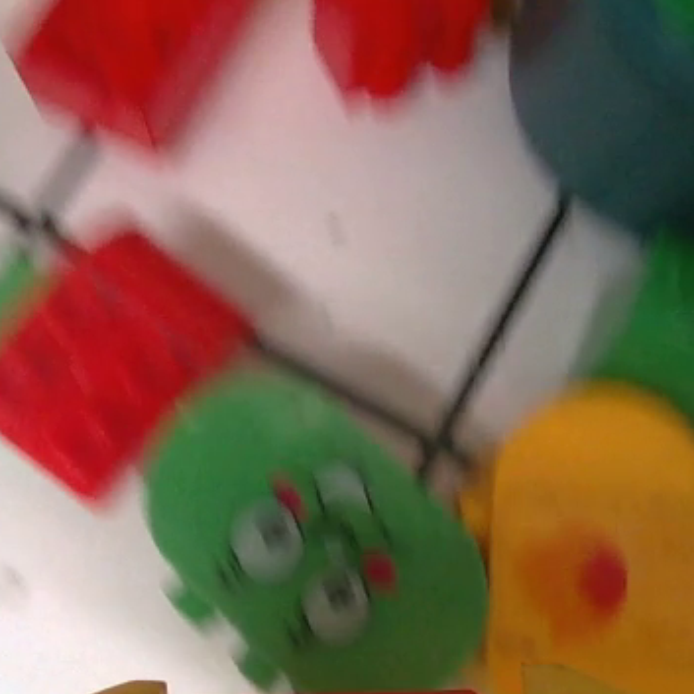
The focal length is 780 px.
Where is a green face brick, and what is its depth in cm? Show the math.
Pixel: (297, 531)
Edge pixels: (236, 627), (397, 462)
Apparent size = √((397 − 236)² + (627 − 462)²) = 231 px
Actual size ≈ 3.8 cm
Depth = focal length × actual size / apparent size = 780 × 3.8 / 231 = 12.8 cm
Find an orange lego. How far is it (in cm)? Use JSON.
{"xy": [594, 508], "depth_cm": 13.0}
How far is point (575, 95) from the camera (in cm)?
13.8
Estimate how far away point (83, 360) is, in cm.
12.9
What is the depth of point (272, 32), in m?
0.18
